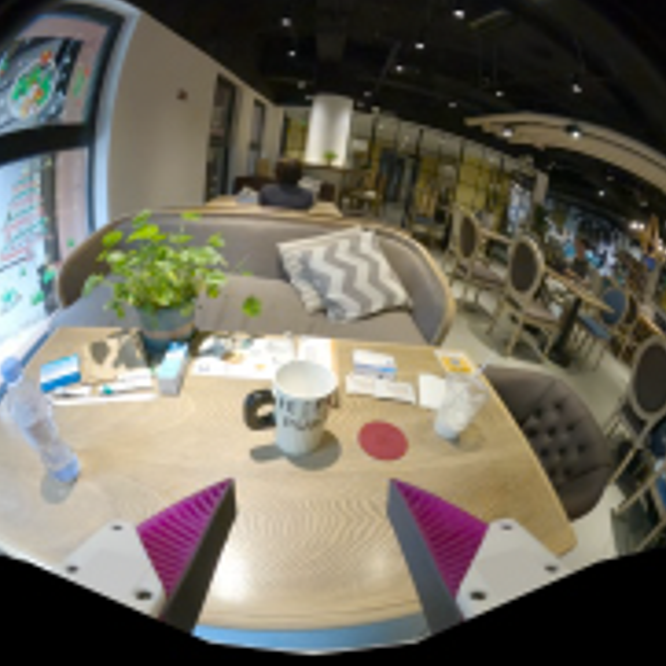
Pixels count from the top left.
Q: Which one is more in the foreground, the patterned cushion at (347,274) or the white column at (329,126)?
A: The patterned cushion.
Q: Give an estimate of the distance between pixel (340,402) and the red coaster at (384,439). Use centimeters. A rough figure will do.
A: 12 cm.
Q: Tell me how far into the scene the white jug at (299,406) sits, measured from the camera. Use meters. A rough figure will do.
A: 0.42 m.
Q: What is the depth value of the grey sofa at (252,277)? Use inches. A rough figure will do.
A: 63 in.
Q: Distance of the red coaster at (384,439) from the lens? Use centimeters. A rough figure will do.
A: 54 cm.
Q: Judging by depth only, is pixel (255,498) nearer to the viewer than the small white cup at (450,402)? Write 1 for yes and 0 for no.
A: 1
